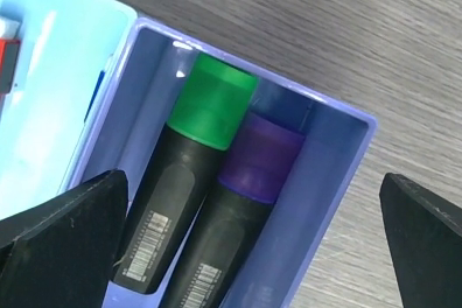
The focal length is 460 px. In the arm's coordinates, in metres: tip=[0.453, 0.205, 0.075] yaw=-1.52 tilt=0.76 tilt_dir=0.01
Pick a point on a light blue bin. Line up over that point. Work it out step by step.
Light blue bin: pixel (60, 1)
Going straight down, the gripper lands at: (249, 172)
Gap right in the picture ≈ -0.077 m
Gap up in the picture ≈ 0.065 m
Picture right, in the arm's axes = (cos(yaw), sin(yaw)) = (cos(-1.52), sin(-1.52)) = (0.051, -0.999)
Picture up, in the arm's axes = (-sin(yaw), cos(yaw)) = (0.999, 0.051)
Move = gap right · picture right + gap up · picture up = -0.077 · (0.051, -0.999) + 0.065 · (0.999, 0.051) = (0.061, 0.080) m
Goal = tip + move = (0.453, 0.205) + (0.061, 0.080) = (0.514, 0.285) m
Length of the move = √(0.061² + 0.080²) = 0.101 m
Lined up before moving (within 0.02 m)? 0.101 ≥ 0.02, so no
